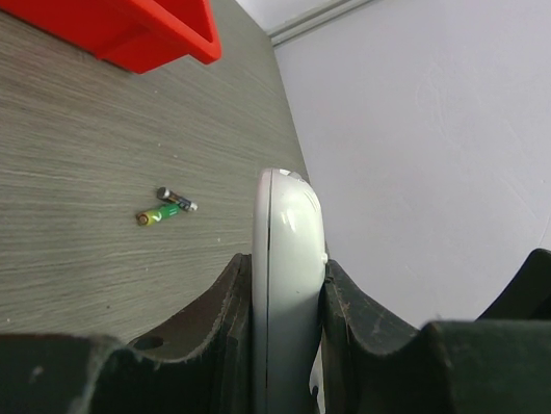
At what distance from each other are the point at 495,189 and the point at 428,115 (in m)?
0.18

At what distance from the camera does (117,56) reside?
0.33 meters

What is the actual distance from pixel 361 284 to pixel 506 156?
13.42 inches

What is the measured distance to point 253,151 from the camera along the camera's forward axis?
563 millimetres

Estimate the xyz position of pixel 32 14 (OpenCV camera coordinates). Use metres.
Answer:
(-0.151, -0.120, 0.263)

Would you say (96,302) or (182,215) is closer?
(96,302)

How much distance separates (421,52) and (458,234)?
34.7 cm

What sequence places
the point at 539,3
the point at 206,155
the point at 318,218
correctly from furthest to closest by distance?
the point at 539,3 > the point at 206,155 > the point at 318,218

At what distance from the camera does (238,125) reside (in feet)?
1.79

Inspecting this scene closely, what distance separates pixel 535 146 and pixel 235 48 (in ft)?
1.71

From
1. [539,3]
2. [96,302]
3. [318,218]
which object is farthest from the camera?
[539,3]

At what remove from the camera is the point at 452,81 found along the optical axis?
0.73 m

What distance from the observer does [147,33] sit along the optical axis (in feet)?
0.96

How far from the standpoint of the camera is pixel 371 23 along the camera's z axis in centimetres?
80.0

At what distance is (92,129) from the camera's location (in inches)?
11.75

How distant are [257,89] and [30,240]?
48.6 centimetres

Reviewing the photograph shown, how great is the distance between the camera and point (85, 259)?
25.8cm

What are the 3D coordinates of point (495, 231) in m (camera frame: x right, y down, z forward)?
(0.378, 0.042, 0.679)

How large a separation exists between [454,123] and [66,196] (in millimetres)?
664

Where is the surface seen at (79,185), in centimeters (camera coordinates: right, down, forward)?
(-12.7, -1.4, 27.2)

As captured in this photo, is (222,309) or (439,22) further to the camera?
(439,22)

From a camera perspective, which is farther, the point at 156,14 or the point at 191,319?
the point at 156,14

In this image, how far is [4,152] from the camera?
0.23 m
